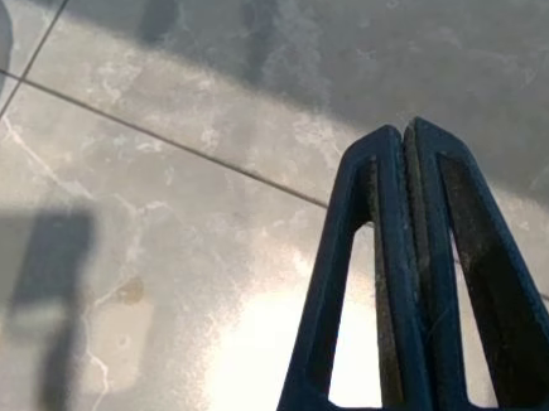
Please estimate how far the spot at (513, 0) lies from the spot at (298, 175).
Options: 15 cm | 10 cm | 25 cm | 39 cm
25 cm
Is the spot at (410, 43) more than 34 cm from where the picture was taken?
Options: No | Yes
Yes
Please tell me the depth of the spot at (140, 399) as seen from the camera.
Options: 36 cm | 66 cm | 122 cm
66 cm
